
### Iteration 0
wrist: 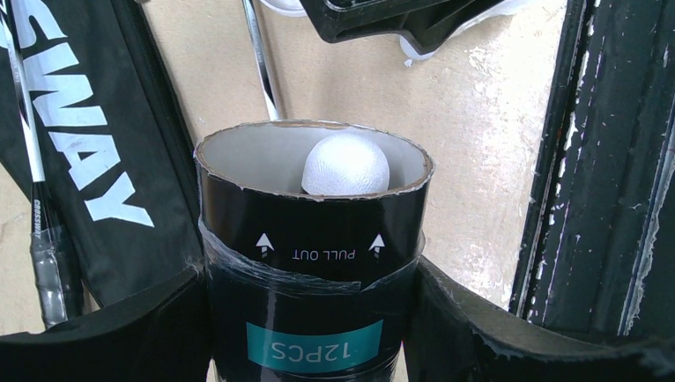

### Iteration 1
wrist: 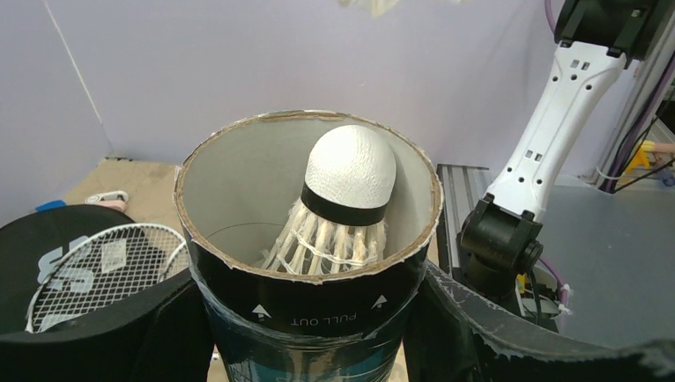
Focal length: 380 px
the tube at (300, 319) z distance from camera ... 3.3 in
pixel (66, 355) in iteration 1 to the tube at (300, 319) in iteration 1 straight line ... 1.7 in
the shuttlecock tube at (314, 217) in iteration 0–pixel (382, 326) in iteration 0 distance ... 1.6 in
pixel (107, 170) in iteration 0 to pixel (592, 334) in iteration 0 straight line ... 14.2 in
